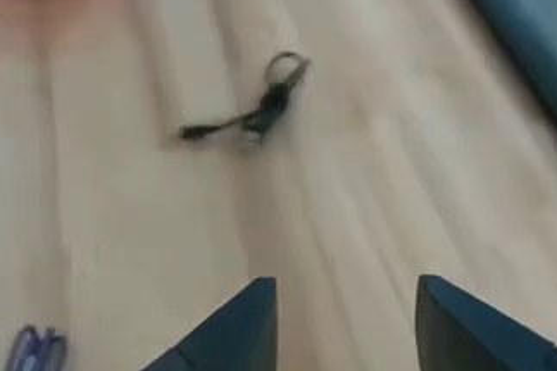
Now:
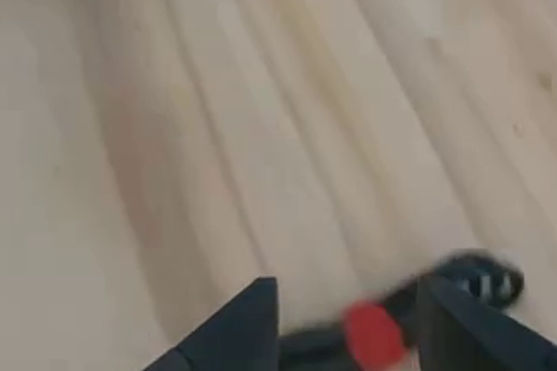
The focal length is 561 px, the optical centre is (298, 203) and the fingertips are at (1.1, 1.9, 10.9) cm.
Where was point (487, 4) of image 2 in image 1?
[528, 228]
